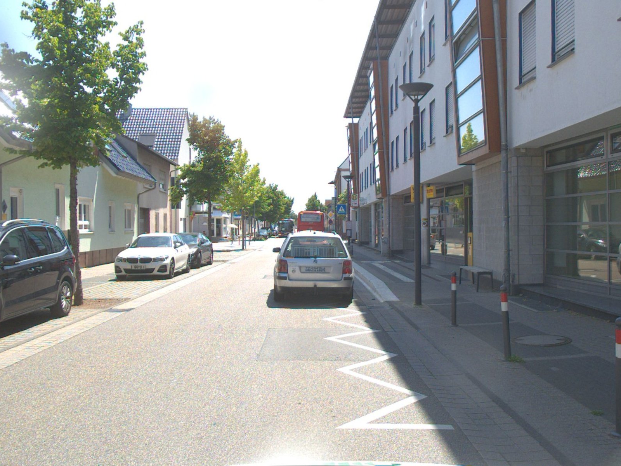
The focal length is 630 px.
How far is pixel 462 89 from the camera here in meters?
16.2

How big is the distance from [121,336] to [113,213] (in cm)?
2234

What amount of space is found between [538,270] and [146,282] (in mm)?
11541

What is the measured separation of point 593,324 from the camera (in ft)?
30.3

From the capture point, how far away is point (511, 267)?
13.6 metres

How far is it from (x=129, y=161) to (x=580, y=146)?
82.6ft

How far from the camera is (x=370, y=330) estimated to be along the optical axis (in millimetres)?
9825

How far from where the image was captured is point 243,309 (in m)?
12.1

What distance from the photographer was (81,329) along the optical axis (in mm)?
10455

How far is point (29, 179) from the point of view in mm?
20793

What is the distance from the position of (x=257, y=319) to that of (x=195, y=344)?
2208mm

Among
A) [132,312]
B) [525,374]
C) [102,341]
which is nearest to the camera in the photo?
[525,374]

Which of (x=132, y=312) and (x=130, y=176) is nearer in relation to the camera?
(x=132, y=312)

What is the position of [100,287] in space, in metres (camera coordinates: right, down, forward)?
(-6.00, 1.48, 18.02)

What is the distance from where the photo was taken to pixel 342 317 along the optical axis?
11.2m

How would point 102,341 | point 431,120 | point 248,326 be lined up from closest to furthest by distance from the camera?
point 102,341 → point 248,326 → point 431,120

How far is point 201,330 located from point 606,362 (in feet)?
18.8

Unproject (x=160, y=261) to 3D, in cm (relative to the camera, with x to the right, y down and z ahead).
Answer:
(-482, 86, 2020)

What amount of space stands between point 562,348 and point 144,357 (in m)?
5.16

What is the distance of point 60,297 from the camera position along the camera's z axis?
11441mm

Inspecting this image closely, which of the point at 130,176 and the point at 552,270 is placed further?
the point at 130,176

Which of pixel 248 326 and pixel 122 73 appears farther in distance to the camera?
pixel 122 73

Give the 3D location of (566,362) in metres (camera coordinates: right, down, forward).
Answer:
(2.87, 1.39, 6.99)
